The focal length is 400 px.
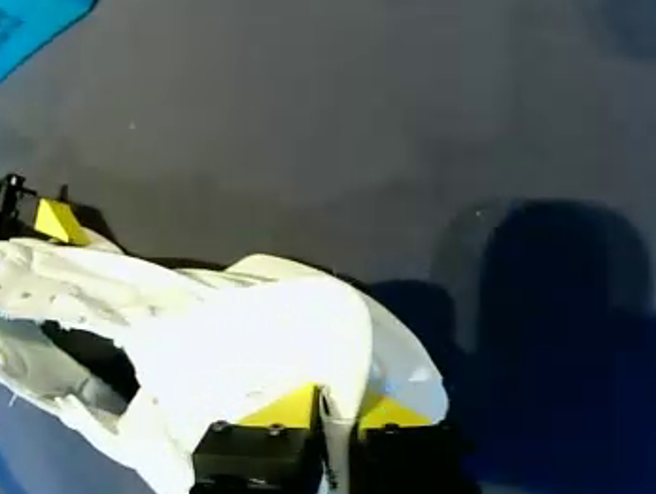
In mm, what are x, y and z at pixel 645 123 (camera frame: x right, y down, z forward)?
(135, -52, 123)

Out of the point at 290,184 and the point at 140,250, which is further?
the point at 140,250

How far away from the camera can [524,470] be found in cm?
13.4

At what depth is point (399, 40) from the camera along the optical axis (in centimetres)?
17.1

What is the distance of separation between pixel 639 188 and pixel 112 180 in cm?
30.4

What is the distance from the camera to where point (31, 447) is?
301 millimetres

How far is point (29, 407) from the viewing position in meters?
0.30

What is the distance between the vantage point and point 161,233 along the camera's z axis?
0.22 m

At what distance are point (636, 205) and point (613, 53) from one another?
70 mm

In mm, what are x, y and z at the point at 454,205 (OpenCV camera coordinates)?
(52, -17, 157)

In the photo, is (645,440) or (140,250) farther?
(140,250)

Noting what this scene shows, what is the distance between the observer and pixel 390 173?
16.9cm

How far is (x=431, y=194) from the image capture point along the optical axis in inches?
6.32

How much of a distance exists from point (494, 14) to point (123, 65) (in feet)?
0.86

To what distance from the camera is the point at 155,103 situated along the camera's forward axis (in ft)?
0.77

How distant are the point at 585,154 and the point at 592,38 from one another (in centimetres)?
5.9

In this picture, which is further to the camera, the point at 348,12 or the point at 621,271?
the point at 348,12

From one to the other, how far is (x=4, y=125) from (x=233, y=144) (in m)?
0.41

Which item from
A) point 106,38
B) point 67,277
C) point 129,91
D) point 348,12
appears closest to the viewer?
point 67,277

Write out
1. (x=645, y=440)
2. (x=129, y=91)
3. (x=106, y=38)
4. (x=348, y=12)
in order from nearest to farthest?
(x=645, y=440)
(x=348, y=12)
(x=129, y=91)
(x=106, y=38)

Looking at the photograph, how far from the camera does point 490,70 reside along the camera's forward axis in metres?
0.15

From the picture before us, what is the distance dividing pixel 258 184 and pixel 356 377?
4.76 inches

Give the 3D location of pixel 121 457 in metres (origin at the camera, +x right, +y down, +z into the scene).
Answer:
(-0.091, 0.093, 0.141)
